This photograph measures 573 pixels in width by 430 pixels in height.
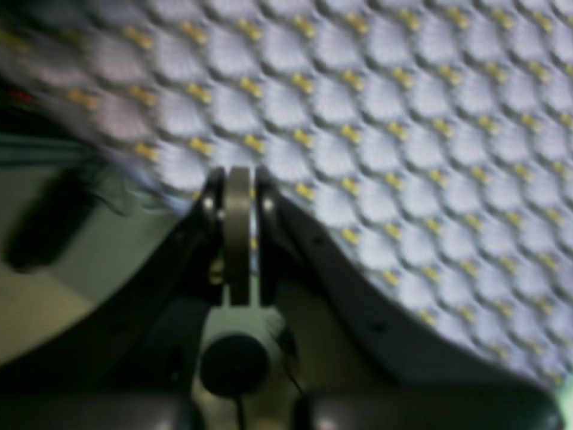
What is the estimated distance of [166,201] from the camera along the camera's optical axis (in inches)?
6.60

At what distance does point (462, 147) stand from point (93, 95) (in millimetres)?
198

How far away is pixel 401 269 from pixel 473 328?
0.069m

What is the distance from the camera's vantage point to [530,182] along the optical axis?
212 millimetres

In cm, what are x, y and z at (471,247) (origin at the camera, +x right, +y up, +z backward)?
(11.1, -2.0, -21.3)

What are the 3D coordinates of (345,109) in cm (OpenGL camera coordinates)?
(3.0, 5.5, -17.6)

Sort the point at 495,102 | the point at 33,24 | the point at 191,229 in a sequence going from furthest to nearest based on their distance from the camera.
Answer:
the point at 495,102
the point at 33,24
the point at 191,229

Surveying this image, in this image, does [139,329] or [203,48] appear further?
[203,48]

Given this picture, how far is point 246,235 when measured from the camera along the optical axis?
0.094 meters

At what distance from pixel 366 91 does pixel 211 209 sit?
0.403 ft

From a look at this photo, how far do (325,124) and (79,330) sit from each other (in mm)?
152

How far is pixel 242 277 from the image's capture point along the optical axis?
0.097 metres

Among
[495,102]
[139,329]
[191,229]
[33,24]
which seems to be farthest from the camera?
[495,102]

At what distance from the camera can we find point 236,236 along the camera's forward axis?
0.307 feet

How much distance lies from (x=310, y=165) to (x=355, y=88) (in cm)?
4.6

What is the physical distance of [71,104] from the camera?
0.149 metres

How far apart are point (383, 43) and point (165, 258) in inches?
6.23

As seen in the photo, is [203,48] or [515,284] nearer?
[203,48]

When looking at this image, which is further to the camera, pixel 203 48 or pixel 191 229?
pixel 203 48

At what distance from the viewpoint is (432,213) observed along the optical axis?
0.661 feet

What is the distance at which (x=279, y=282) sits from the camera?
0.306ft

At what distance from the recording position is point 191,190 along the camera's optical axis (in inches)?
6.59

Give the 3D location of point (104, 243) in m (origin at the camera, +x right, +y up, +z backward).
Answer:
(-0.390, -0.062, -0.657)
